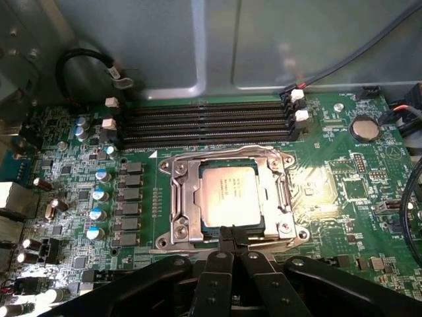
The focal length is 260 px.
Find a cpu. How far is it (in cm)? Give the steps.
Position in the image: (230, 194)
Opposite edges: (200, 197), (257, 195)
Size in the image = √((257 - 200)² + (197 - 195)²) = 57 px
True size ≈ 4.0 cm
Distance = focal length · true size / size in the image = 260 · 4.0 / 57 = 18.2 cm
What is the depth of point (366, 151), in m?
0.205
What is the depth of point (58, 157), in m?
0.204
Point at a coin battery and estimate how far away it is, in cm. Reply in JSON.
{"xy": [364, 127], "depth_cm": 20.9}
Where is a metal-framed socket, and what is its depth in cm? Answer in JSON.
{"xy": [181, 198], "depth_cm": 18.4}
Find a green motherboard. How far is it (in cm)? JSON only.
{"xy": [329, 191], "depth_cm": 19.1}
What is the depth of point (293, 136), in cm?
20.3
